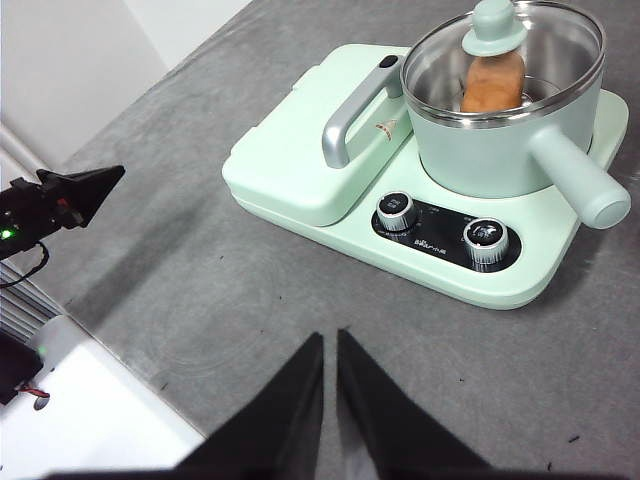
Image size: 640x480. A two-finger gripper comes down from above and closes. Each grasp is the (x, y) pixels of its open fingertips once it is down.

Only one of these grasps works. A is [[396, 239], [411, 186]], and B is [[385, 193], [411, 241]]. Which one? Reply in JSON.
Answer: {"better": "B", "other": "blocked"}

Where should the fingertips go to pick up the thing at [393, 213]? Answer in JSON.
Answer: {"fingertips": [[380, 189], [406, 249]]}

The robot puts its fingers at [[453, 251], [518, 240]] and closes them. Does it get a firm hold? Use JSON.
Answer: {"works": true}

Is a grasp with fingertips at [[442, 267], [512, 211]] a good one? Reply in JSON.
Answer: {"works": false, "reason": "blocked"}

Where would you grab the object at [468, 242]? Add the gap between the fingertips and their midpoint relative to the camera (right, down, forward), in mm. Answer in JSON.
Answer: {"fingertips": [[450, 247], [523, 241]], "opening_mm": 55, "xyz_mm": [127, 5, 364]}

